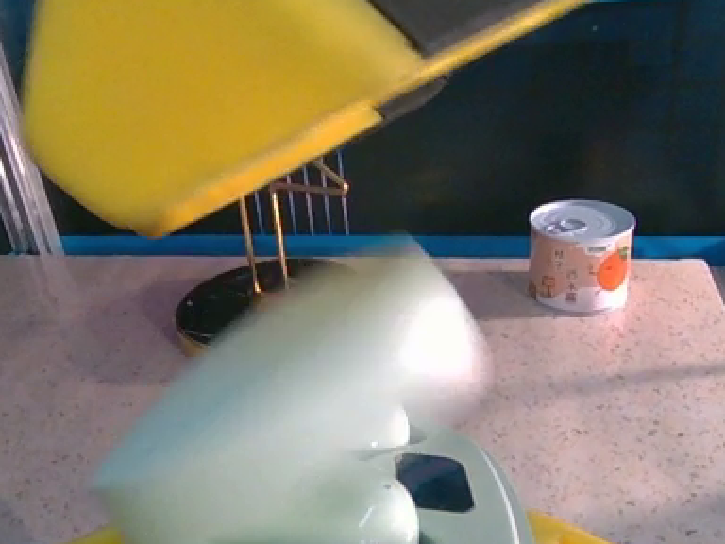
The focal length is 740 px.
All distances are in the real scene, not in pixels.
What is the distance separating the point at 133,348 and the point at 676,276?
436mm

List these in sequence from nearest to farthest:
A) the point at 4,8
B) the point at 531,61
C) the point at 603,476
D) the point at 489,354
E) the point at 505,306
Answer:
the point at 603,476, the point at 489,354, the point at 505,306, the point at 531,61, the point at 4,8

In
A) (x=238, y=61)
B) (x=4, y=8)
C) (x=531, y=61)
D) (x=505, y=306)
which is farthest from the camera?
(x=4, y=8)

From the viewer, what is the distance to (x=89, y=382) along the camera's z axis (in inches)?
21.06

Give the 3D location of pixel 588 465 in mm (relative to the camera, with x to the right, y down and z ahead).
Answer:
(126, 108, 413)

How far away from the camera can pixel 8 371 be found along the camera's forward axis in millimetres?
559

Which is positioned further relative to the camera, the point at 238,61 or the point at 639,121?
the point at 639,121

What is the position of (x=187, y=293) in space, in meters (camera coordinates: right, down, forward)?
(-0.144, 0.018, 0.600)

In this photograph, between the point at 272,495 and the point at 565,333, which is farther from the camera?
the point at 565,333

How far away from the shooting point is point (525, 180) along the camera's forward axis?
686mm

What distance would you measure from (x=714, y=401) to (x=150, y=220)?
1.496 ft

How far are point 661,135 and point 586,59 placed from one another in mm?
93

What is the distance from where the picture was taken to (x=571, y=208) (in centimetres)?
57.7

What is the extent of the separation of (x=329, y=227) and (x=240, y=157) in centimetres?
68.1

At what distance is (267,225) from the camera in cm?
75.7

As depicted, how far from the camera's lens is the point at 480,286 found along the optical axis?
0.613 metres

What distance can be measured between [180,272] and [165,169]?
639mm

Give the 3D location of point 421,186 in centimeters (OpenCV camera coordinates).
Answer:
(5.6, -8.1, 70.8)

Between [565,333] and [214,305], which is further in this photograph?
[214,305]

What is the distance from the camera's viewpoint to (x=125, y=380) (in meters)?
0.531

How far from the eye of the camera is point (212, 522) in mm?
64

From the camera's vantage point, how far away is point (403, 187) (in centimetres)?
71.2

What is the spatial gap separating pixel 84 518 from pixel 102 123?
1.295 ft
